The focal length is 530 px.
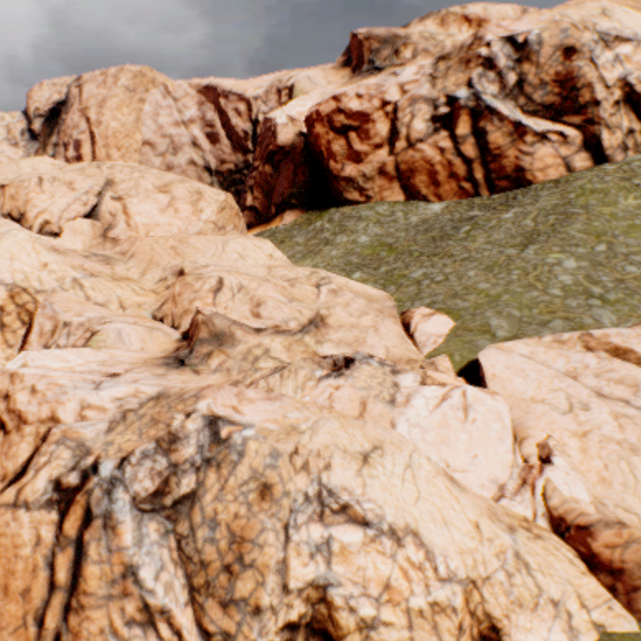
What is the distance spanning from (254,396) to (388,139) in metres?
40.1

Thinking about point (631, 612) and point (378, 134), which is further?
point (378, 134)

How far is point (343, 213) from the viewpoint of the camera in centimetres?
4998

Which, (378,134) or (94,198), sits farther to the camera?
(378,134)

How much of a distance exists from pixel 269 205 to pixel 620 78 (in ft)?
113

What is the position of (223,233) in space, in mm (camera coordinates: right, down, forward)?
(-8774, -7855, 45642)

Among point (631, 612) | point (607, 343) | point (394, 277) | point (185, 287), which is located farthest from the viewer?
point (394, 277)

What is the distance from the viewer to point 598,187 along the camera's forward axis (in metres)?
40.6

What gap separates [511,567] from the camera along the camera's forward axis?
570 inches

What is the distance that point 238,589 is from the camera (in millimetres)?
11535

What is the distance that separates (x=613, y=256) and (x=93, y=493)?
31.2 m

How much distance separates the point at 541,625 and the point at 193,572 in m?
8.58

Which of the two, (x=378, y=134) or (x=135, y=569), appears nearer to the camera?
(x=135, y=569)

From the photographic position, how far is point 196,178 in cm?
7541

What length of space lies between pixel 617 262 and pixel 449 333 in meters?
11.8

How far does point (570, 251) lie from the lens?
33592mm

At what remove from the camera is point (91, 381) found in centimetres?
1595

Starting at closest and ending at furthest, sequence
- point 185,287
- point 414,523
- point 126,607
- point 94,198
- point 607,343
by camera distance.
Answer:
point 126,607 → point 414,523 → point 607,343 → point 185,287 → point 94,198

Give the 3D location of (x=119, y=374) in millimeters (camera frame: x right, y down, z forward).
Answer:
(-8398, 2208, 21266)

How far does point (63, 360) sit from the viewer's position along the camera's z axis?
2155 cm

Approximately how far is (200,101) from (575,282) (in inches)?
2487

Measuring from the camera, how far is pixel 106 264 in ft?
118

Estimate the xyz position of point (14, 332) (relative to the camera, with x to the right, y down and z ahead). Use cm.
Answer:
(-1671, 60, 2707)
